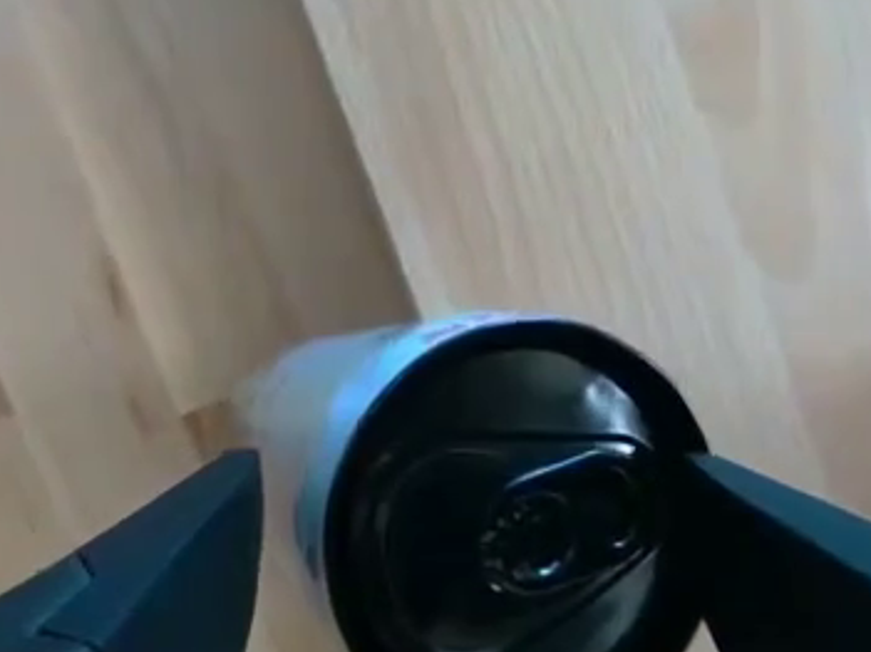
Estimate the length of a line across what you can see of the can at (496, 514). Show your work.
True span ≈ 5.2 cm
Edge pixels: (321, 604), (690, 416)
Span in pixels = sqrt((690 - 321)^2 + (604 - 416)^2) = 414 px
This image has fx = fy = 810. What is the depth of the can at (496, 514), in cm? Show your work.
Distance = focal length * true span / span in pixels = 810 * 5.2 / 414 = 10.2 cm
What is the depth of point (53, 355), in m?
0.235
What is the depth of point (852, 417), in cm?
22.4
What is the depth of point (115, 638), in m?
0.060
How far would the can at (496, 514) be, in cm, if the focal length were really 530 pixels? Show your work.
Distance = focal length * true span / span in pixels = 530 * 5.2 / 414 = 6.7 cm
